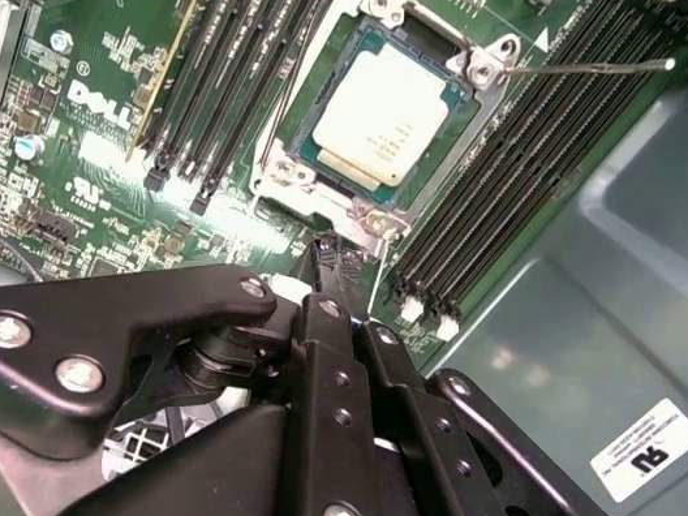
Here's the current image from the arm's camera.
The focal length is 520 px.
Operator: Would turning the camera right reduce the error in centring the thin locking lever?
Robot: Yes.
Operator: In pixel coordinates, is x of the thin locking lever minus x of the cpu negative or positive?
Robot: Positive.
